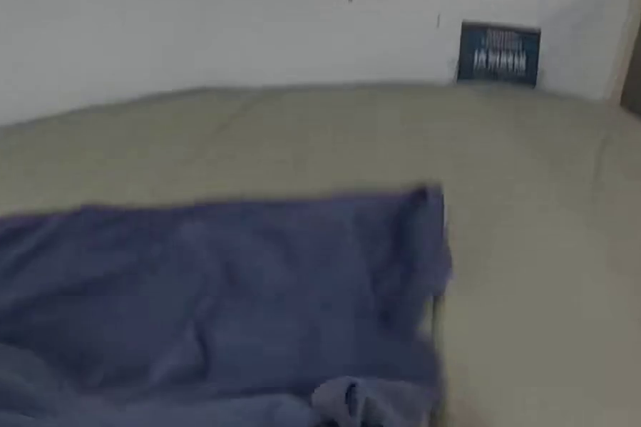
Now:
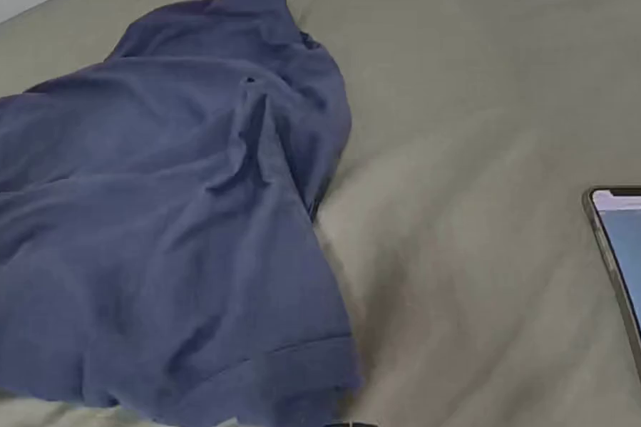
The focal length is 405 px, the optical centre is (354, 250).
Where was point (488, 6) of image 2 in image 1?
out of view
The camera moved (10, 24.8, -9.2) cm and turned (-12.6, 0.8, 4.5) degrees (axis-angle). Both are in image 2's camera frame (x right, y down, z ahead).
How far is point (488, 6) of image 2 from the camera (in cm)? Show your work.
In image 1: out of view, so can't triangulate
Depth by eye: about 37.3 cm
